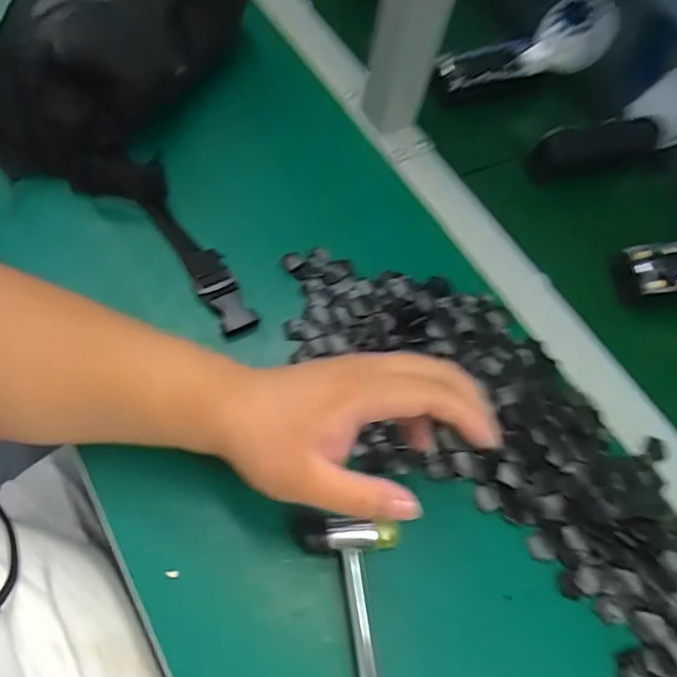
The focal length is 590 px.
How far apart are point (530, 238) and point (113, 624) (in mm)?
490

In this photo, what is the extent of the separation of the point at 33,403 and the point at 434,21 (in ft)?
1.35

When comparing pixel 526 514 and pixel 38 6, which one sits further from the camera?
pixel 38 6

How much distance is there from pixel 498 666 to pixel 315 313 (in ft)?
0.88

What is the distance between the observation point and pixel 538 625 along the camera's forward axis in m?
0.38

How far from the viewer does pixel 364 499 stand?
30.4 centimetres

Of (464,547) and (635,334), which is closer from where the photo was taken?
(464,547)

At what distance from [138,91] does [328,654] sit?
1.478 ft

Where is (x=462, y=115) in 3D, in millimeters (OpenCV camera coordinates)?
(119, -219, 632)

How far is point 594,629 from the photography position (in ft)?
1.24

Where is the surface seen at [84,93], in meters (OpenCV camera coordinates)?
(-0.214, -0.204, 0.489)

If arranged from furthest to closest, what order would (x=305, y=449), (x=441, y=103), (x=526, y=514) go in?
(x=441, y=103) > (x=526, y=514) > (x=305, y=449)

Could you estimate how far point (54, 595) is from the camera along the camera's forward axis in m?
0.32

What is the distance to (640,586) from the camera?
0.39 meters

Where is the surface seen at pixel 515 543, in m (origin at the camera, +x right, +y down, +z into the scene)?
(0.116, 0.138, 0.397)

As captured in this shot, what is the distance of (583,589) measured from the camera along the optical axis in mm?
386

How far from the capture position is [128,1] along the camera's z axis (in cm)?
48.3

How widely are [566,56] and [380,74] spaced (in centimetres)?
19.0

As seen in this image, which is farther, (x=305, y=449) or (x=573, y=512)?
(x=573, y=512)

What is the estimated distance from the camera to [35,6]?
1.468 feet

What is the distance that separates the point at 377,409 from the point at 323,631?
0.15 m

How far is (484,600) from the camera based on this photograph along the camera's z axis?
0.38 meters

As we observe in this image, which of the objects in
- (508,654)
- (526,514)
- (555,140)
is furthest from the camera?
(555,140)
